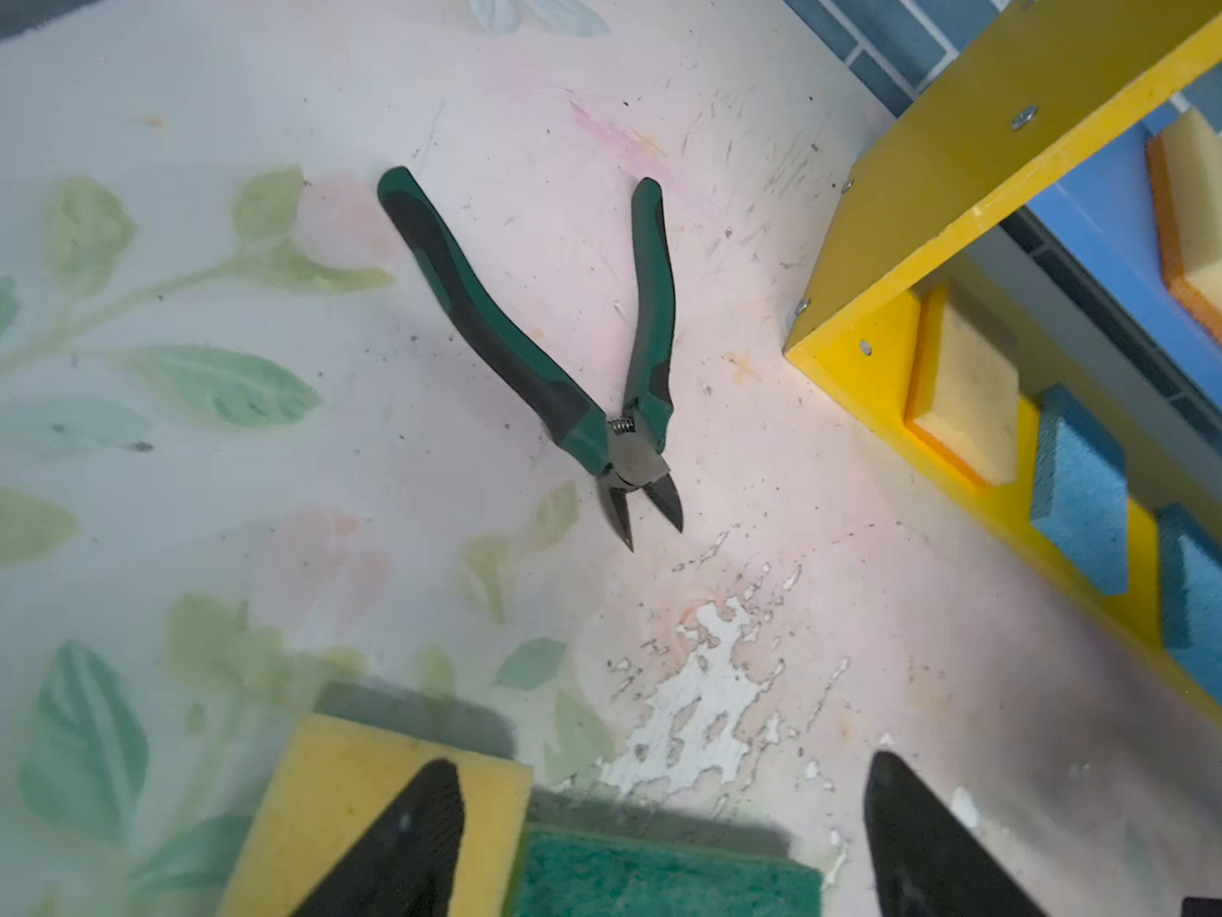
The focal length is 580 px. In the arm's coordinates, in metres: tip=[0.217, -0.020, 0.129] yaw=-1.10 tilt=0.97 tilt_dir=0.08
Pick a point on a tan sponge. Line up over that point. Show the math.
Tan sponge: pixel (969, 389)
Going straight down, the gripper lands at: (466, 748)
Offset right in the image ≈ 0.263 m
Offset up in the image ≈ 0.173 m
Image right, in the arm's axes = (cos(yaw), sin(yaw)) = (cos(-1.10), sin(-1.10)) = (0.454, -0.891)
Image up, in the arm's axes = (-sin(yaw), cos(yaw)) = (0.891, 0.454)
Move = offset right × image right + offset up × image up = 0.263 × (0.454, -0.891) + 0.173 × (0.891, 0.454) = (0.274, -0.156) m
New position = tip + move = (0.217, -0.020) + (0.274, -0.156) = (0.491, -0.176) m
Distance to move = √(0.274² + (-0.156)²) = 0.315 m
Lined up to begin with (within 0.02 m)? 0.315 ≥ 0.02, so no
